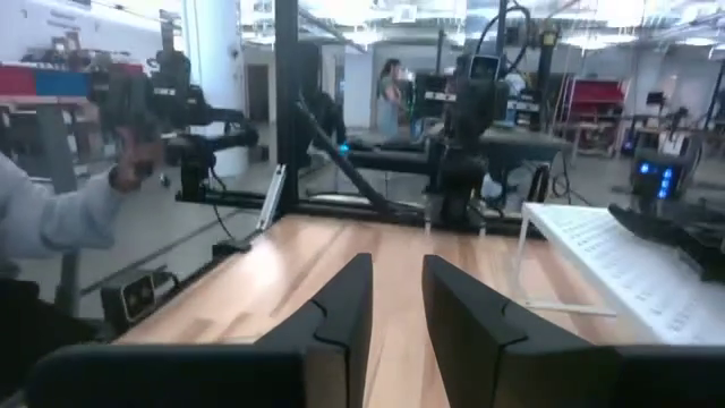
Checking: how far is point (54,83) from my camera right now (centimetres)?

199.7 centimeters

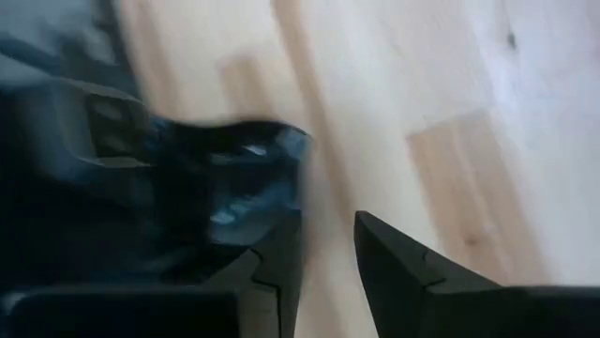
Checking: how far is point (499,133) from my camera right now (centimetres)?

14.4 centimeters

